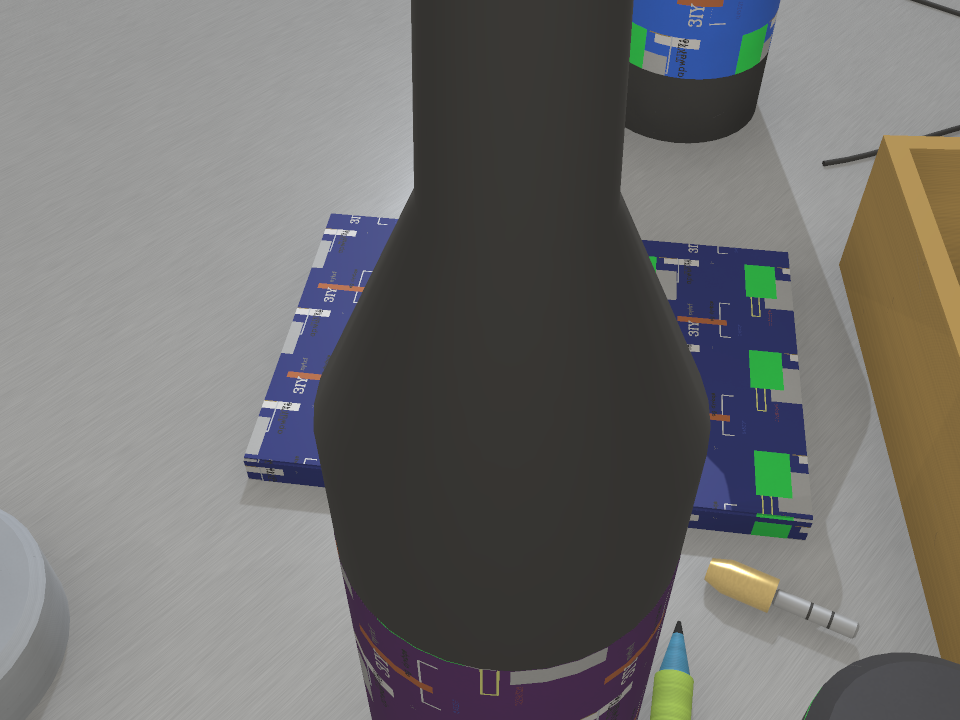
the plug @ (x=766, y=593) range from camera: 365 mm
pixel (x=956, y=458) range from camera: 355 mm
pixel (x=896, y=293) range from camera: 418 mm
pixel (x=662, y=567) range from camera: 197 mm
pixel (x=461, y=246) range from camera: 151 mm
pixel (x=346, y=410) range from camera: 180 mm
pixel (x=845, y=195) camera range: 531 mm
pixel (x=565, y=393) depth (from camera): 161 mm
